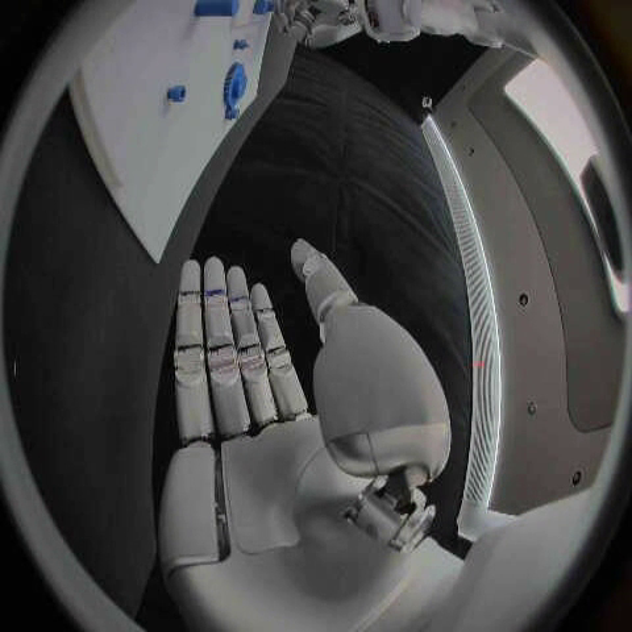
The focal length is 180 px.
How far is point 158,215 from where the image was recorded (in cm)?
16.0

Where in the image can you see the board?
(133, 133)

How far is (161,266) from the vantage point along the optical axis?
8.29 inches

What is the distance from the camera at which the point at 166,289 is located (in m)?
0.237

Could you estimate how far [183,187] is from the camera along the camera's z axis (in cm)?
19.3
